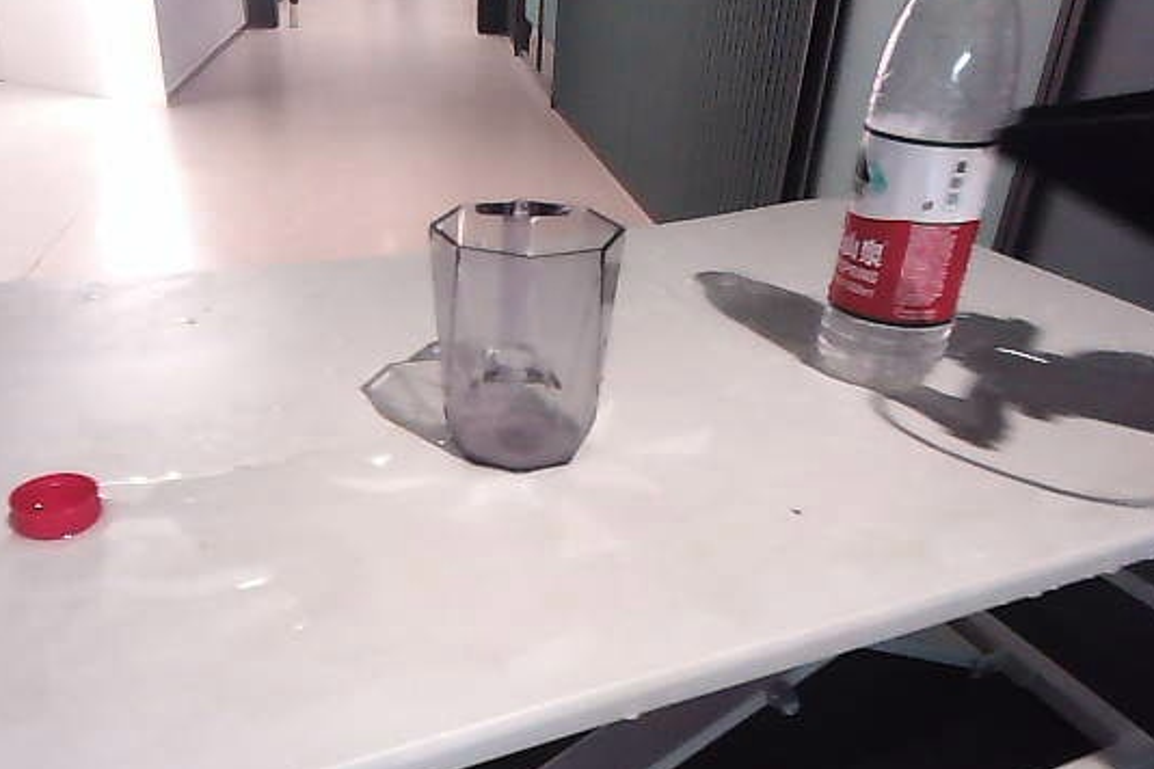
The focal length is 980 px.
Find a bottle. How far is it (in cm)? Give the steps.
Location: (947, 65)
Opposite edges: (863, 140), (990, 174)
Size in pixels = √((990 - 863)² + (174 - 140)²) = 131 px
Physical size ≈ 6.1 cm
Distance from the camera = focal length × physical size / size in pixels = 980 × 6.1 / 131 = 45.6 cm
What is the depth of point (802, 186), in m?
2.539
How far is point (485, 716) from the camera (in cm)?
31.0
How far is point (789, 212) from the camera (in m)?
0.821
